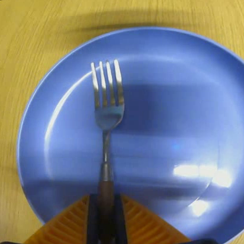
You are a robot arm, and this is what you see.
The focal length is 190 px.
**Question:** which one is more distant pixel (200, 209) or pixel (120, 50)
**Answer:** Pixel (120, 50)

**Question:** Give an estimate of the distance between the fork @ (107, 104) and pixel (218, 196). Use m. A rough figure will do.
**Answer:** About 0.12 metres

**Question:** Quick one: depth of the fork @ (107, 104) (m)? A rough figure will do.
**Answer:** About 0.16 metres

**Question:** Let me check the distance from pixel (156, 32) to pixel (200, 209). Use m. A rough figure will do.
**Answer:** About 0.16 metres

